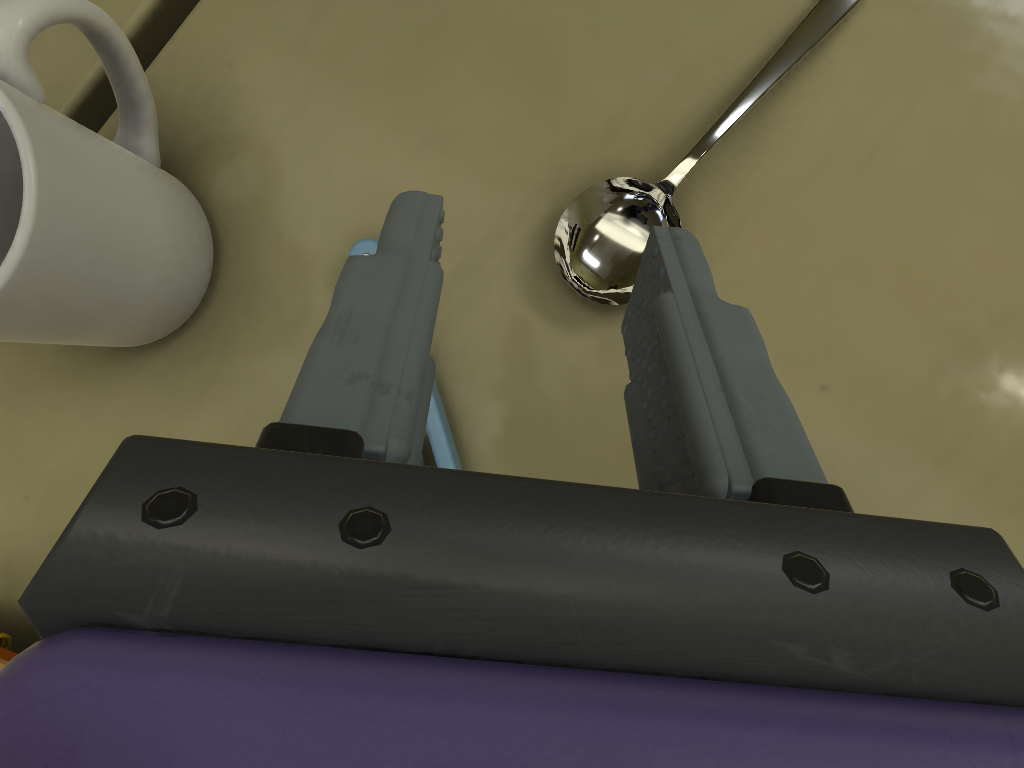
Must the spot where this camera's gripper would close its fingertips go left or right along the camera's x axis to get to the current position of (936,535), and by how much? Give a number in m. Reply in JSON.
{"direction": "right", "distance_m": 0.040}

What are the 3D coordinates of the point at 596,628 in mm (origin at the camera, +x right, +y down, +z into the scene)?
(7, 21, 57)

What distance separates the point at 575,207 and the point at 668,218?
0.114 feet

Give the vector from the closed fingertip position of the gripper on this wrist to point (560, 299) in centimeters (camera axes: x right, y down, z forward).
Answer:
(1.3, -0.6, 10.8)

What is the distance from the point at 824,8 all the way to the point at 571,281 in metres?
0.14

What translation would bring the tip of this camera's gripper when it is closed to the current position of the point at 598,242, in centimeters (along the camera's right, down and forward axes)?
(2.7, -2.7, 10.3)

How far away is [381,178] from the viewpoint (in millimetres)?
265

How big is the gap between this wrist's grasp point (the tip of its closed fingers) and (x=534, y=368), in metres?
0.11

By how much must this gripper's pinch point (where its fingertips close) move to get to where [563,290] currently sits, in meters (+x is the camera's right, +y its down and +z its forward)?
(0.014, -0.009, 0.108)

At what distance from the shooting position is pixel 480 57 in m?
0.26

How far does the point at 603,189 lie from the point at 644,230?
2.2 cm

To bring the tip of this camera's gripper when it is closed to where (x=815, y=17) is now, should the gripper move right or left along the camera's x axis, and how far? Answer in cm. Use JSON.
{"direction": "right", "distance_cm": 10.6}

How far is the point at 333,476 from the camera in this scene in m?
0.07

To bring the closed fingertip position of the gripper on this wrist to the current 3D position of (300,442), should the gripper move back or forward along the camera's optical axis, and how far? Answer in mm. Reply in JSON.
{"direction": "back", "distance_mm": 71}

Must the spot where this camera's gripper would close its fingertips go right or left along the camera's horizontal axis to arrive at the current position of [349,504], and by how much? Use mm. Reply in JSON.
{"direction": "left", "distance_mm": 22}

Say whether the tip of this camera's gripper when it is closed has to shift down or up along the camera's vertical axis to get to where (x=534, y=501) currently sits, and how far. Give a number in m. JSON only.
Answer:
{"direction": "down", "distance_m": 0.039}

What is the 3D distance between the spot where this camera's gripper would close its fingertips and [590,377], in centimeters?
11.2

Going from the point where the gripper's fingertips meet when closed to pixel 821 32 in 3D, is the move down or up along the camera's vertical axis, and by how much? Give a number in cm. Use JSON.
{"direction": "up", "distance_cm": 10.2}

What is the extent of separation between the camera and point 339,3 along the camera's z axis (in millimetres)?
267

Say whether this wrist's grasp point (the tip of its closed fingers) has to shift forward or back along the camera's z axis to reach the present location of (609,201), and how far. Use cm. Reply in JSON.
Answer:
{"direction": "forward", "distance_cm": 9.8}
